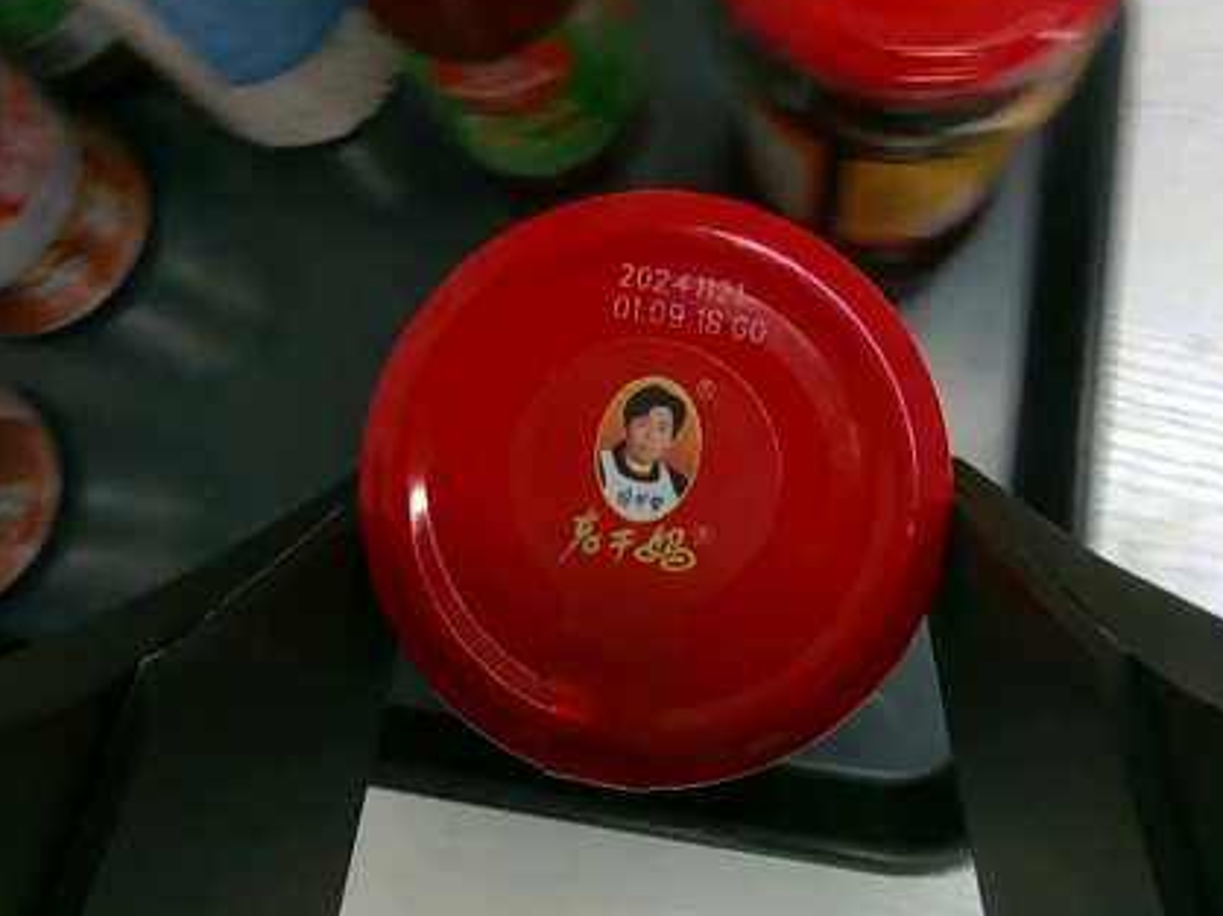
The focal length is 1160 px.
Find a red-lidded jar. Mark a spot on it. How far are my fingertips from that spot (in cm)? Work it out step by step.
Where the fingertips would meet: at (662, 493), depth ≈ 14.9 cm
Red-lidded jar: at (653, 478), depth ≈ 12.7 cm
Forward = object depth - fingertip depth = 12.7 - 14.9 = -2.2 cm
Right of the fingertips ≈ 0.0 cm
Down from the fingertips ≈ -0.4 cm
Straight-line distance = √(forward² + right² + down²) = √((-2.2)² + 0.0² + (-0.4)²) = 2.2 cm
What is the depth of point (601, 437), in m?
0.128
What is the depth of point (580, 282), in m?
0.131
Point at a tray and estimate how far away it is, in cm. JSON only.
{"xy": [206, 405], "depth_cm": 29.8}
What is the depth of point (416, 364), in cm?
12.8
